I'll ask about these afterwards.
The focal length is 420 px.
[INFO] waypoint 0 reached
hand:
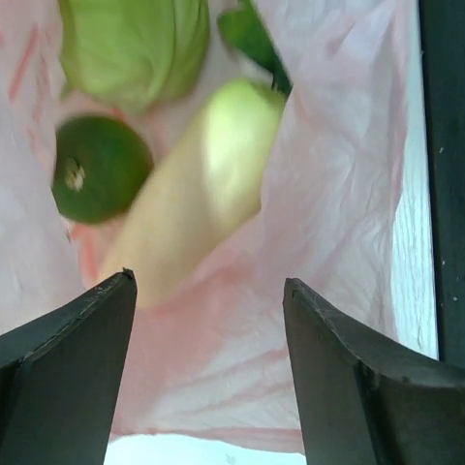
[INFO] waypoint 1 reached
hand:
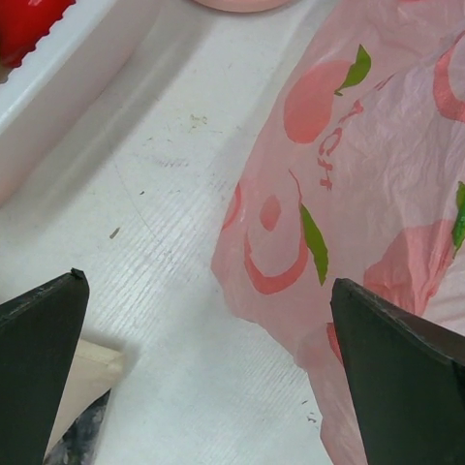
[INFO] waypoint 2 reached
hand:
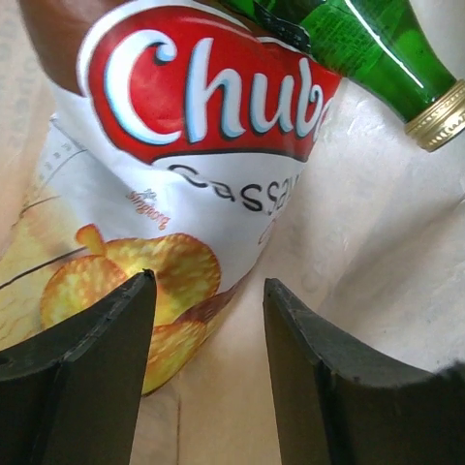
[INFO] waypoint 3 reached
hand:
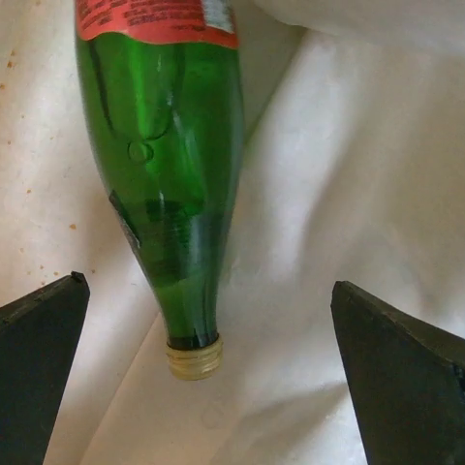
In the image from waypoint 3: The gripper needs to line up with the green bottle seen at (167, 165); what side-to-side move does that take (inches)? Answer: left: 0.6
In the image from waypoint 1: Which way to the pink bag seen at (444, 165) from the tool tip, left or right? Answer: right
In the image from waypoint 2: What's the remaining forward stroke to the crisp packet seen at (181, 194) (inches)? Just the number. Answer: 1.3
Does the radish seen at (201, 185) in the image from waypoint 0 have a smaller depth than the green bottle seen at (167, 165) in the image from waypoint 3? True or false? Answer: false
